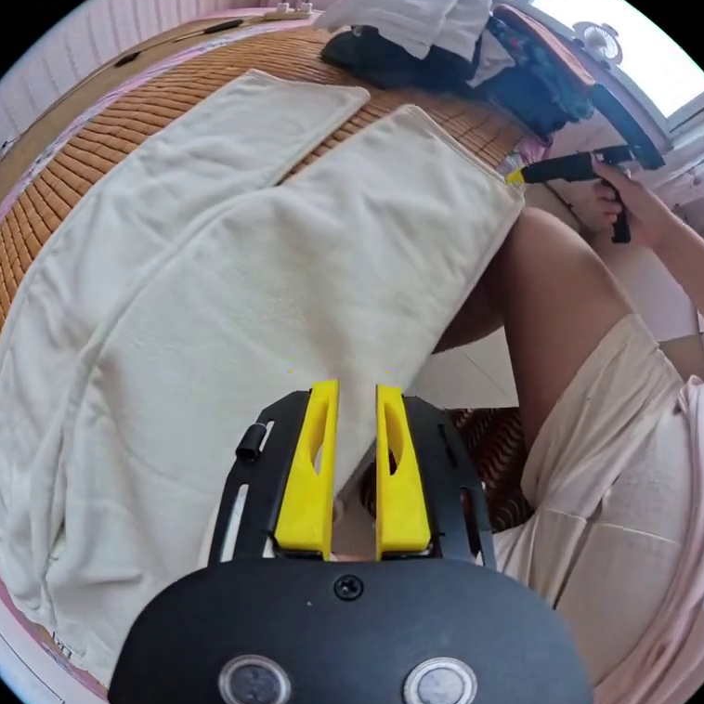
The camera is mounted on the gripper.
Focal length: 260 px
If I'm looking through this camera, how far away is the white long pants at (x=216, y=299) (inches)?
Roughly 7.8 in.
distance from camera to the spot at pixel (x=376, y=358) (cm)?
Roughly 21.2 cm.
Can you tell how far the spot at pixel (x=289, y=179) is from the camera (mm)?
Roughly 250 mm.
